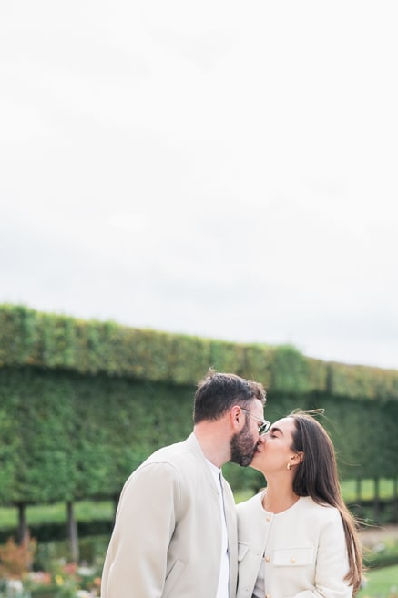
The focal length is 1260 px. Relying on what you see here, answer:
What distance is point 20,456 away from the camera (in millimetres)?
23193

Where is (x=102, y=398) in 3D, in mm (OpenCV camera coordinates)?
(-1946, 2005, 25335)

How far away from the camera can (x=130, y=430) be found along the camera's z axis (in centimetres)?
2592

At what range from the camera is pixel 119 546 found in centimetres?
352

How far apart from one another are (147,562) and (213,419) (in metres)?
0.50

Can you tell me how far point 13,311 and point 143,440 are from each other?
15.6 feet

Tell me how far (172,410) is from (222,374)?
928 inches

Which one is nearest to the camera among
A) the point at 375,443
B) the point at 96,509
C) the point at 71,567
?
the point at 71,567

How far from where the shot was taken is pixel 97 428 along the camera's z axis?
25.1 m

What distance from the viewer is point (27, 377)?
23.6 meters

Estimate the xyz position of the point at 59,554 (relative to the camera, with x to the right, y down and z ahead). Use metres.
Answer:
(-2.77, 5.07, 24.67)

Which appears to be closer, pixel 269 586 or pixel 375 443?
pixel 269 586

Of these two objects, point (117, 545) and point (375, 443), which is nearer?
point (117, 545)

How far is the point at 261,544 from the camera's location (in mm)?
3840

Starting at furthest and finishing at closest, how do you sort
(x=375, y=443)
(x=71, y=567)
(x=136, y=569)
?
1. (x=375, y=443)
2. (x=71, y=567)
3. (x=136, y=569)

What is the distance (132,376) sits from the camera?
25.8m

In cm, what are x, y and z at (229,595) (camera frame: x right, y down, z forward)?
(9, 90, 375)

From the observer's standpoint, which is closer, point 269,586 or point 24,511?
point 269,586

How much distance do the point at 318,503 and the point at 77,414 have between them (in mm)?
21202

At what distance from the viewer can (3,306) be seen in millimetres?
22938

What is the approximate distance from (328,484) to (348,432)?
32386mm

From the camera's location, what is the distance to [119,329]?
25574mm

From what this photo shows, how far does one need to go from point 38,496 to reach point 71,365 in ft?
8.48
